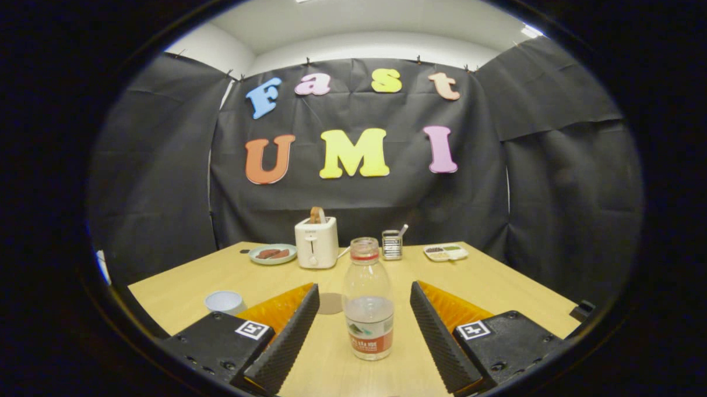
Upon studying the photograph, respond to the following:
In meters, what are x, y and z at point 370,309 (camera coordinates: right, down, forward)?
(0.015, 0.128, 0.161)

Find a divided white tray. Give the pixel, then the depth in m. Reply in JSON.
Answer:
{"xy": [446, 252], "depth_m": 0.595}

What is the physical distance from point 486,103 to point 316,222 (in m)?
1.34

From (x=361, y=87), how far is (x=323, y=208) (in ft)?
2.87

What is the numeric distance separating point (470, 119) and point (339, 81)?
860 mm

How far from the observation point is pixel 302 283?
0.46 metres

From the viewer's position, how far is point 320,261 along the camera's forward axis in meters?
0.56

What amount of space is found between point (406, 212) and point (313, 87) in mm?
1067

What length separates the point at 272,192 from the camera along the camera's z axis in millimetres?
952

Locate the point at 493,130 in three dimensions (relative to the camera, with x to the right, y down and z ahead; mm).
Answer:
(848, -503, 868)

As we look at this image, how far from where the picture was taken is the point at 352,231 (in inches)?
34.90

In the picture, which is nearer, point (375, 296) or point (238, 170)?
point (375, 296)

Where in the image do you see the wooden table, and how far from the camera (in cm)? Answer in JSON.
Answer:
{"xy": [499, 284], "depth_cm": 32.5}

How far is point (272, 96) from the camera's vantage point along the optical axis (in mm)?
1067

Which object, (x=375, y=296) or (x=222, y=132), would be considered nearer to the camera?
(x=375, y=296)

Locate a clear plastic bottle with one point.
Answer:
[369,299]

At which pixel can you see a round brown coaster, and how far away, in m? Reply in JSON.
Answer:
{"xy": [330, 303], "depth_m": 0.357}

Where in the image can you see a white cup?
(224, 302)

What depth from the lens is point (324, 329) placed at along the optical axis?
26.9 cm

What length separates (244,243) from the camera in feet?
2.81

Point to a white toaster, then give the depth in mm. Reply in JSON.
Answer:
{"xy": [316, 242], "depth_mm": 565}

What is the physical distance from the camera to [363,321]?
0.16 metres

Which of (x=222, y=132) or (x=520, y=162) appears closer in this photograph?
(x=520, y=162)
